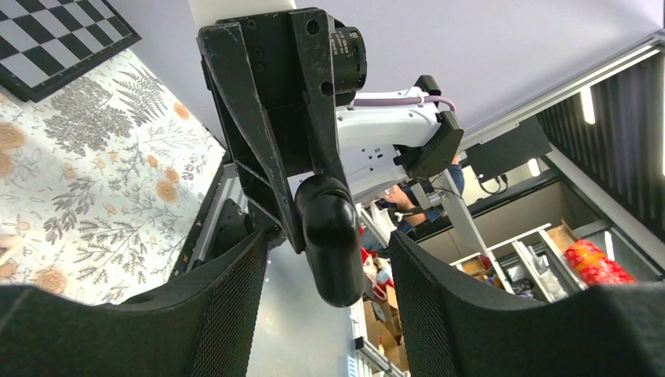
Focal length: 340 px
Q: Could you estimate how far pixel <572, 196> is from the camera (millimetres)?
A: roughly 4383 mm
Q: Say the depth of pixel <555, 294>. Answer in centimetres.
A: roughly 347.6 cm
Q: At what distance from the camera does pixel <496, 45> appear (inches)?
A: roughly 28.8 in
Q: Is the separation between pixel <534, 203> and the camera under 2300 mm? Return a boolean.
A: false
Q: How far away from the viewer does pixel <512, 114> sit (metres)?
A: roughly 0.814 m
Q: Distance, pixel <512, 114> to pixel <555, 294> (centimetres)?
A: roughly 348.7 cm
